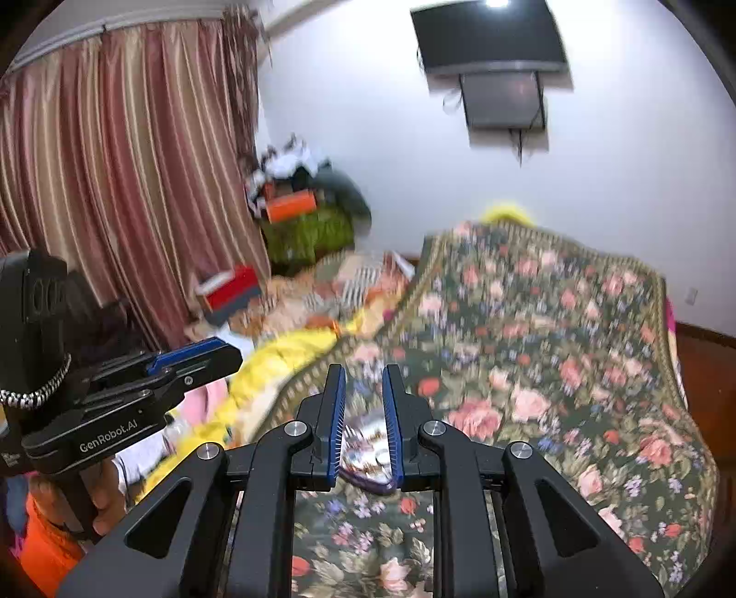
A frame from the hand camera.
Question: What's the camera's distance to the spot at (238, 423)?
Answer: 40.4 centimetres

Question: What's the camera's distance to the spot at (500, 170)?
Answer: 117.9 centimetres

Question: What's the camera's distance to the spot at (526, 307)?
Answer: 54.3 centimetres

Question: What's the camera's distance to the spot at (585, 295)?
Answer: 51.4 centimetres

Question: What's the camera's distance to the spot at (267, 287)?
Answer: 109.2 centimetres

